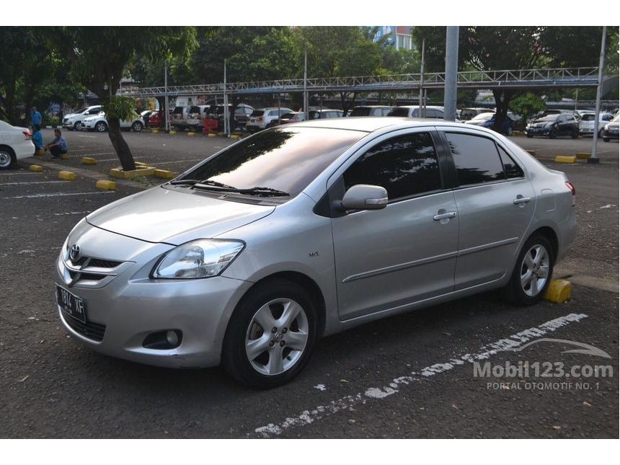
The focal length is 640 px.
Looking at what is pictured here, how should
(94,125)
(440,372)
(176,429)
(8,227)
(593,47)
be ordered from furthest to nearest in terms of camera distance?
(94,125), (593,47), (8,227), (440,372), (176,429)

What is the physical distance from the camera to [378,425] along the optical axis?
346cm

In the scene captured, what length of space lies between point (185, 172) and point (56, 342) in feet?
5.54

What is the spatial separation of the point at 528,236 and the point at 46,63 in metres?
20.2

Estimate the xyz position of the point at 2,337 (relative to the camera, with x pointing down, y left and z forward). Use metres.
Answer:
(0.76, 2.23, 4.63)

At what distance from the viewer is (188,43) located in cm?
1498

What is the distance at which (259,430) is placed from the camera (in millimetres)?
3383

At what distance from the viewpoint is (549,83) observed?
73.6 ft

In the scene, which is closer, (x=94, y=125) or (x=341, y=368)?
(x=341, y=368)

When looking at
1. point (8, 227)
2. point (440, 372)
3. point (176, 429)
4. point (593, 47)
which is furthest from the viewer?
point (593, 47)

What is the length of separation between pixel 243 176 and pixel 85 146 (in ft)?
73.4

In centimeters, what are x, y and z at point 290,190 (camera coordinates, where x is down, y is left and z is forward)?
(-28, 13, 420)

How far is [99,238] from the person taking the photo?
3932 mm

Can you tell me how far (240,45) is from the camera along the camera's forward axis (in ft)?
133

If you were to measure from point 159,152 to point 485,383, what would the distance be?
2008 cm

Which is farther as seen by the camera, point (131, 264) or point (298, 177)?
point (298, 177)

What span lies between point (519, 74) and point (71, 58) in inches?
666

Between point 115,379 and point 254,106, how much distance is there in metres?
52.4

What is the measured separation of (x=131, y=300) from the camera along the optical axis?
353 centimetres

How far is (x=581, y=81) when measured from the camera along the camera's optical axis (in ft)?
70.8

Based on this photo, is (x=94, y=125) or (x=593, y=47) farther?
(x=94, y=125)

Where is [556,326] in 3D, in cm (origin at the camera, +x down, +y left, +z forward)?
(75, -197, 509)

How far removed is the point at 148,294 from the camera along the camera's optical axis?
3.51m
